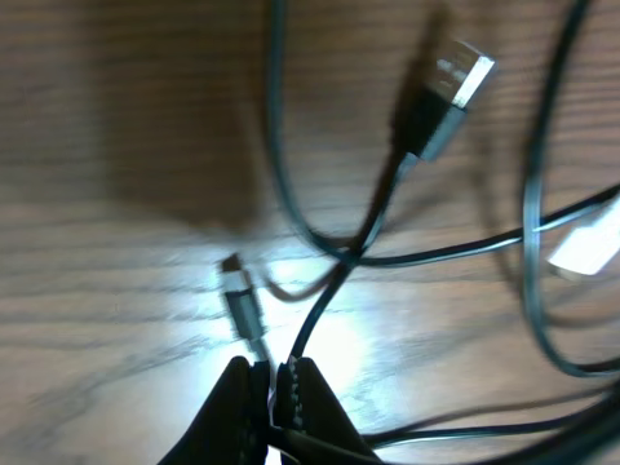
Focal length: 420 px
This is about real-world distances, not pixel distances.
From point column 570, row 26 to point column 317, row 18 it is 2.8 in.
Point column 314, row 173 is at a depth of 4.8 in.
Point column 317, row 18 sits 4.3 in from the camera.
Going straight from point column 82, row 423 to point column 314, row 173 covers 4.5 in.
Measured in 3D, the distance from point column 602, row 169 to point column 12, row 393 is 8.0 in.
The range from the camera to point column 82, row 423 is 5.4 in.
